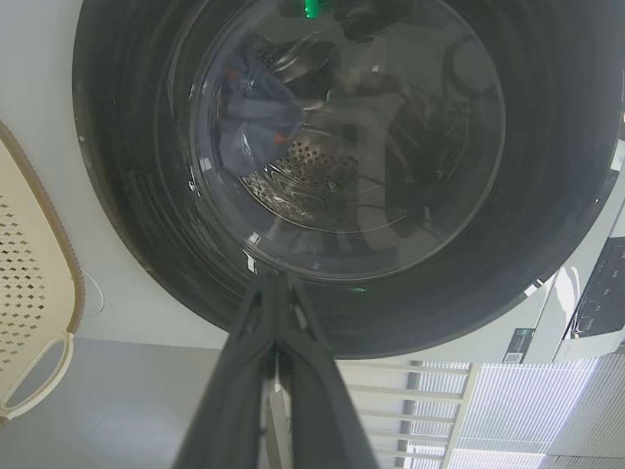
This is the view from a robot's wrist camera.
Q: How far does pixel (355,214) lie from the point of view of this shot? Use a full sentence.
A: In this image, the depth of pixel (355,214) is roughly 432 millimeters.
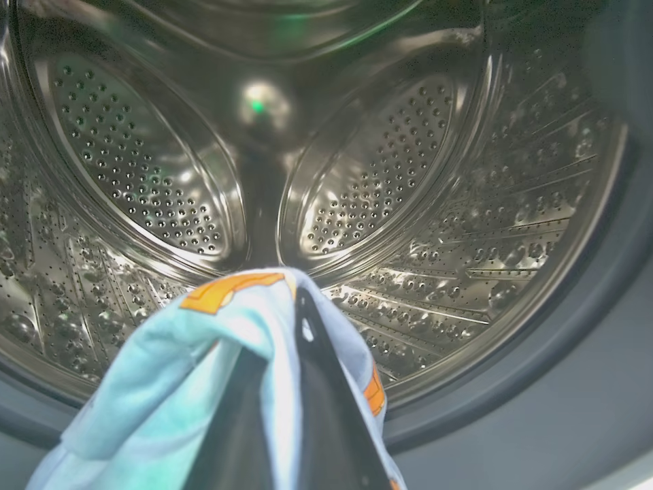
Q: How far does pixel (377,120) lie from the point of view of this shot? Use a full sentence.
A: In this image, the depth of pixel (377,120) is roughly 365 millimeters.
